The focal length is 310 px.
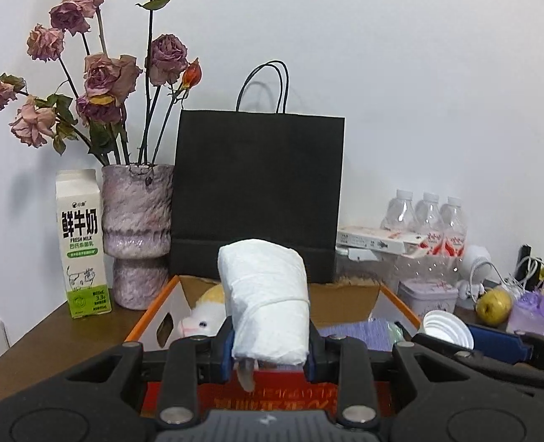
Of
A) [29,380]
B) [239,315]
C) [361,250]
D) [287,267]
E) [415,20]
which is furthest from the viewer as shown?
[415,20]

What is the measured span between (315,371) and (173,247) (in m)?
0.41

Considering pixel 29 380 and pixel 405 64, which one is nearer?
pixel 29 380

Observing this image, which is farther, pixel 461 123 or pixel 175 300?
pixel 461 123

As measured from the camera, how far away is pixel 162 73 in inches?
14.34

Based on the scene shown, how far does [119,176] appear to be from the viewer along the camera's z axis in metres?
0.43

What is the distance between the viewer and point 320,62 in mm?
540

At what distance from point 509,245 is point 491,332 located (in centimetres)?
64.6

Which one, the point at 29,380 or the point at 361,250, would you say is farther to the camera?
the point at 361,250

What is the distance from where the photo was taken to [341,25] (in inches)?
20.76

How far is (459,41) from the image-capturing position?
20.96 inches

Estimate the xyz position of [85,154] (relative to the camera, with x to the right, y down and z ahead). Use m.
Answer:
(-0.378, -0.143, 0.545)

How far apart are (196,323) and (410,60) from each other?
625mm

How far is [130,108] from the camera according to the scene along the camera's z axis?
54.0cm

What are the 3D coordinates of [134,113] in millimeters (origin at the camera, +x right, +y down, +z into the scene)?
(-265, -214, 542)

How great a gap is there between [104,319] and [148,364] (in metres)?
0.42

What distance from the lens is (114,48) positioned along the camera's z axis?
20.18 inches

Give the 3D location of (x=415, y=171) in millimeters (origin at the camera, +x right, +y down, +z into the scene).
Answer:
(289, -105, 579)

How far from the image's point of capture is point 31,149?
0.53 meters

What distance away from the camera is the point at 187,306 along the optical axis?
1.515 ft

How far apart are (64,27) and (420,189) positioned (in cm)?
67.4

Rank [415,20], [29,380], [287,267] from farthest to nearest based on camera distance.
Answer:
[415,20] → [29,380] → [287,267]

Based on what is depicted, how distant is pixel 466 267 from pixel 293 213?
39.7 centimetres
